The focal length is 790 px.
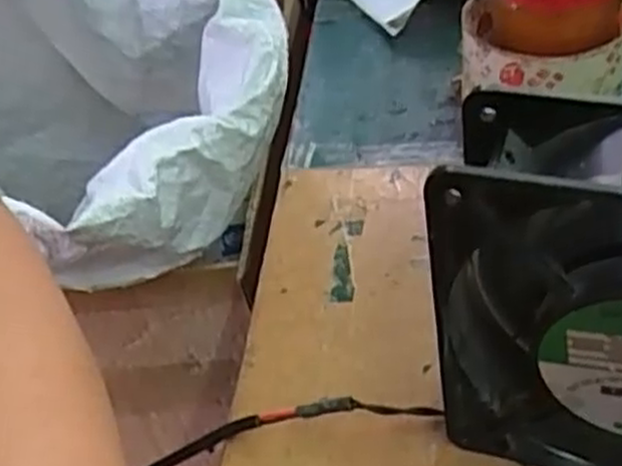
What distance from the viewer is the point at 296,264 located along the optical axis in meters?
0.347

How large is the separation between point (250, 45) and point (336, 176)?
0.400 ft

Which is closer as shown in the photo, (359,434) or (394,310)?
(359,434)

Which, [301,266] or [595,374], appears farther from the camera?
[301,266]

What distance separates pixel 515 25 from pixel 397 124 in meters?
0.079

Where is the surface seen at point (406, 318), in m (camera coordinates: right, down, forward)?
(0.038, 0.034, 0.310)

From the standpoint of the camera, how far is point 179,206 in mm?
427

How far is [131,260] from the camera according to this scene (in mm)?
451

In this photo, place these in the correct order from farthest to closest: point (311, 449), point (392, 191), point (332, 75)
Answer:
point (332, 75) → point (392, 191) → point (311, 449)

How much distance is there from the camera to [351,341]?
0.310 metres

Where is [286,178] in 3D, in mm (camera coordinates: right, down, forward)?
(-11, -26, 391)

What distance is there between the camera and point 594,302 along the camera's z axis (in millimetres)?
193

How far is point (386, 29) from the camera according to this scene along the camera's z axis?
1.581ft

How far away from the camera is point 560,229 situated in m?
0.196

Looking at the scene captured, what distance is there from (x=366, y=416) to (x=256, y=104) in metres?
0.210

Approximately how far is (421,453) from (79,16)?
0.512 metres

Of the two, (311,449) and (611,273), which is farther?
(311,449)

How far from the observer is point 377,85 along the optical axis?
1.467 ft

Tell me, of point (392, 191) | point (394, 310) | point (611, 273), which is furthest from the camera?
point (392, 191)

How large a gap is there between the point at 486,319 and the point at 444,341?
0.025 m

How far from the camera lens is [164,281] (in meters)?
0.485

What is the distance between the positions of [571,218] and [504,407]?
0.255 ft

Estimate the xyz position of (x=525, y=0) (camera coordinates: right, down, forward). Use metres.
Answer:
(0.094, -0.102, 0.349)
